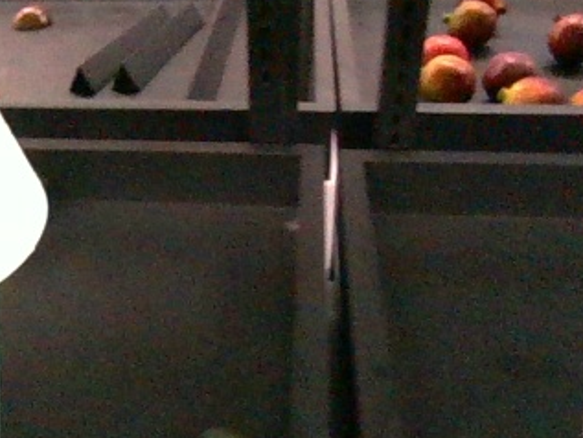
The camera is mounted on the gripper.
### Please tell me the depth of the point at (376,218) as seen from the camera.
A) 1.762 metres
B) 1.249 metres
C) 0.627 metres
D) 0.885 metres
D)

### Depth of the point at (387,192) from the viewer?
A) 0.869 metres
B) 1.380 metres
A)

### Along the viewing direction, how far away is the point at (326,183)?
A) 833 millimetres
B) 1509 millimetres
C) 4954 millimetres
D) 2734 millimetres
A)

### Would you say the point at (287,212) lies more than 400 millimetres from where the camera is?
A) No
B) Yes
B)

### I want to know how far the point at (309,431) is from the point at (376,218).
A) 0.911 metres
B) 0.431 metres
B)

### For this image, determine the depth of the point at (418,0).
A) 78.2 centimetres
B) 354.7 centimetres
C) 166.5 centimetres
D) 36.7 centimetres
A)

